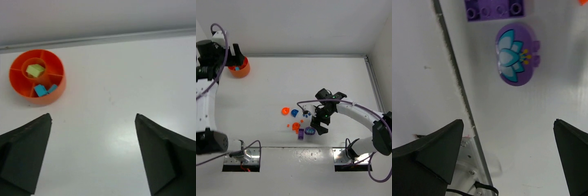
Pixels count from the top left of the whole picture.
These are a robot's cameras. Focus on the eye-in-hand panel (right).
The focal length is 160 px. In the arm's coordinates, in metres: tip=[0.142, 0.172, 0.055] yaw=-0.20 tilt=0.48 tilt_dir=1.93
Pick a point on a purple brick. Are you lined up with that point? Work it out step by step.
Purple brick: pixel (495, 10)
Spot straight below the gripper: (523, 92)
Error right in the image ~ -0.028 m
Error up in the image ~ 0.095 m
Image right, in the arm's axes = (cos(yaw), sin(yaw)) = (cos(-0.20), sin(-0.20)) = (0.980, -0.199)
Image up, in the arm's axes = (-sin(yaw), cos(yaw)) = (0.199, 0.980)
Move = error right * image right + error up * image up = -0.028 * (0.980, -0.199) + 0.095 * (0.199, 0.980) = (-0.009, 0.099) m
Target = tip + move = (0.142, 0.172) + (-0.009, 0.099) = (0.133, 0.271) m
Distance to move = sqrt((-0.009)**2 + 0.099**2) = 0.099 m
Lined up (within 0.02 m)? 0.099 >= 0.02, so no
